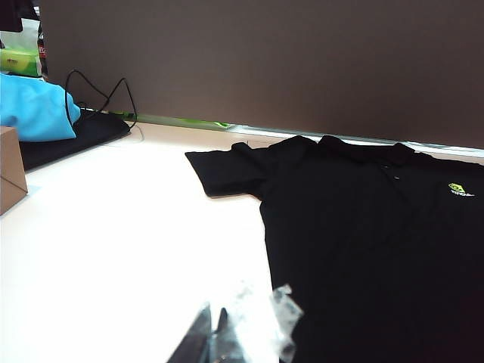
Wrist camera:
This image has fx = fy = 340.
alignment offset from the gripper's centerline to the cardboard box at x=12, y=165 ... Left 11.0 inches, down 4.1 inches
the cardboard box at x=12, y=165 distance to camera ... 16.4 inches
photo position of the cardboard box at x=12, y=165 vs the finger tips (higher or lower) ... Higher
